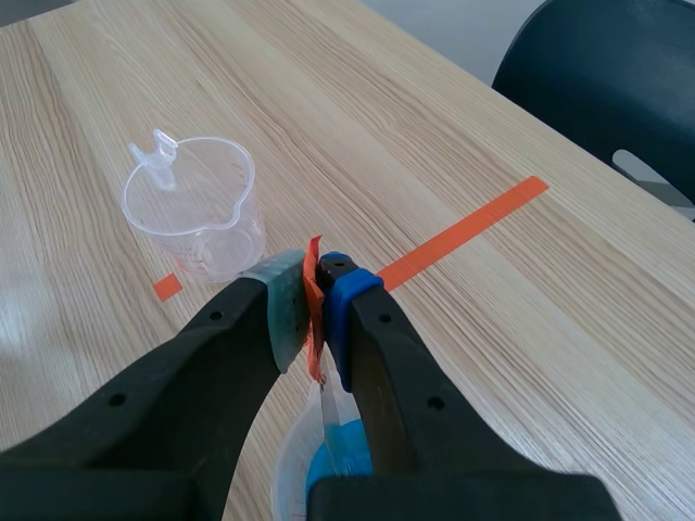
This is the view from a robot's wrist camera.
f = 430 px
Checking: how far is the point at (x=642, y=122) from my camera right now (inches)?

about 17.2 inches

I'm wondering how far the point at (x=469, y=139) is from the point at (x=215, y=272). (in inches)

about 10.7 inches

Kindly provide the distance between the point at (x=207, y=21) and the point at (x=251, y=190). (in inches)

about 16.8 inches

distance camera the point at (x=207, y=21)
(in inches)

about 22.7 inches

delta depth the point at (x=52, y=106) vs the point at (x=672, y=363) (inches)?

about 8.0 inches

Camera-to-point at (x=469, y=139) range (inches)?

about 16.5 inches

